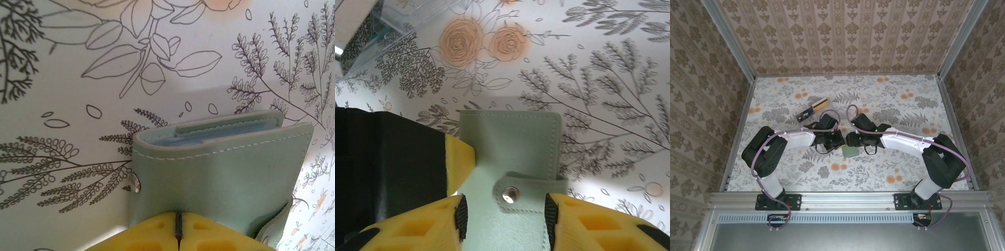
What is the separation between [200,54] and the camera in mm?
86

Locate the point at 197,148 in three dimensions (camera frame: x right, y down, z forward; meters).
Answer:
(0.009, 0.007, 0.077)

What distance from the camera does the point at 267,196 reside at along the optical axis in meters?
0.104

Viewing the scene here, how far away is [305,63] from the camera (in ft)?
0.417

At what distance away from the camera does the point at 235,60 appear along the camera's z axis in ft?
0.318

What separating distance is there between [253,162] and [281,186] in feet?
0.088

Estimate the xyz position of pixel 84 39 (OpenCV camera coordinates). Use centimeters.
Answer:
(-2.1, -2.1, 6.4)

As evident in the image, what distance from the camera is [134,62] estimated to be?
0.074 metres

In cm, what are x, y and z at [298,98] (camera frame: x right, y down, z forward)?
(7.1, -1.5, 13.6)

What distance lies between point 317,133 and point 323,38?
66 millimetres

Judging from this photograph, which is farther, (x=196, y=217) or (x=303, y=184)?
(x=303, y=184)

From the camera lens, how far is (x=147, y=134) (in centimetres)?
8.3

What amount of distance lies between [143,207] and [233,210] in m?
0.036

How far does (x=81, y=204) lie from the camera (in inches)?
3.17

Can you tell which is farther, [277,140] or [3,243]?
[277,140]

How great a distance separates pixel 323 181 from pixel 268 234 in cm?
13.4

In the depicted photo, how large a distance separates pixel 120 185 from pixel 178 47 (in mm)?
50

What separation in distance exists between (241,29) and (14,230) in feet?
0.325

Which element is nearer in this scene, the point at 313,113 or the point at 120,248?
the point at 120,248

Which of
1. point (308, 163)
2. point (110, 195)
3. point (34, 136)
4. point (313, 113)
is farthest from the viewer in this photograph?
point (308, 163)

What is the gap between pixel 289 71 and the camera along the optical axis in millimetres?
121

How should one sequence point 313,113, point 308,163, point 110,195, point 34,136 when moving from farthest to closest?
point 308,163
point 313,113
point 110,195
point 34,136

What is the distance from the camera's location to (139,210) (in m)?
0.088
